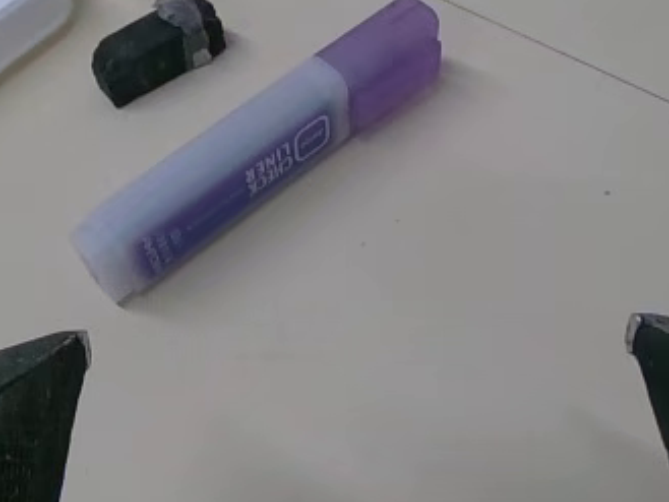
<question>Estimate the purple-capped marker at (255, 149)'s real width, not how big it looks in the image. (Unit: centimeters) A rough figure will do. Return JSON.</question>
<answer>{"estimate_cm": 2}</answer>
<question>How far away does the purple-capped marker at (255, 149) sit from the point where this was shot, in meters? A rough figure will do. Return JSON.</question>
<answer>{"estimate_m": 0.20}</answer>
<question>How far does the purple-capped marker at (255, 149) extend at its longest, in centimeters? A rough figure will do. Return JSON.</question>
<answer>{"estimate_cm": 11}</answer>
